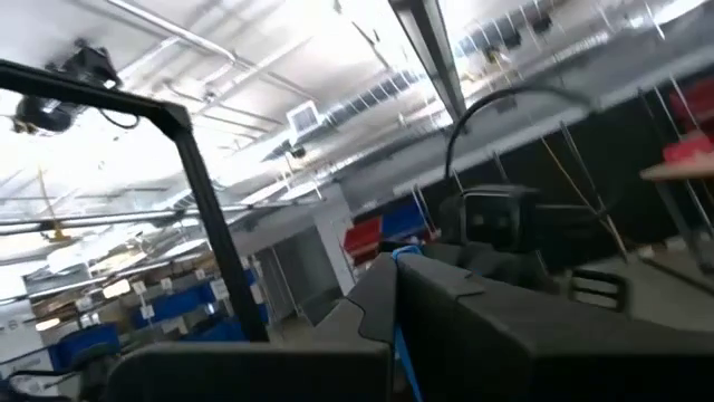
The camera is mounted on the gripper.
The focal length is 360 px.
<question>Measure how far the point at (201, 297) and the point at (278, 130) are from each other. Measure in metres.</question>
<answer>It comes to 2.184 m.</answer>
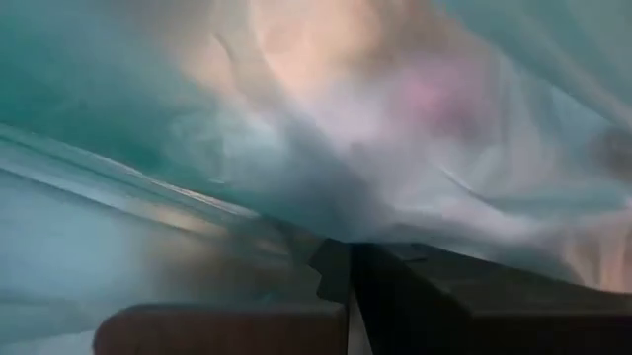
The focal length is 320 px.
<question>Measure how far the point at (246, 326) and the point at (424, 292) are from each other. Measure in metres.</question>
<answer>It comes to 0.032 m.</answer>
